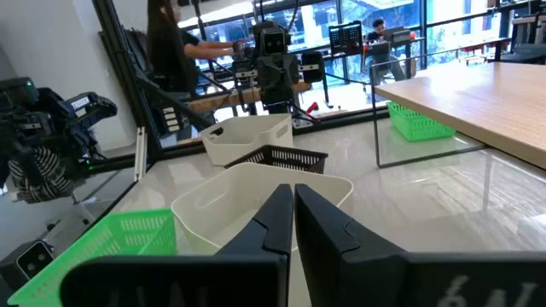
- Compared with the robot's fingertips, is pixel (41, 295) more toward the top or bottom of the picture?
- bottom
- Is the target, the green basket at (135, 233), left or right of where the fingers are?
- left
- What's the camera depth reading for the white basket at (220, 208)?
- about 0.425 m
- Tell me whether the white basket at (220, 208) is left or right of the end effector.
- left
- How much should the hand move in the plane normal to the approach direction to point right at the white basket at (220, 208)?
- left by 0.091 m, down by 0.172 m
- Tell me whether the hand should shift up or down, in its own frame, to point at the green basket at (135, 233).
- down
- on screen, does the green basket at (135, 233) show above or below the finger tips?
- below
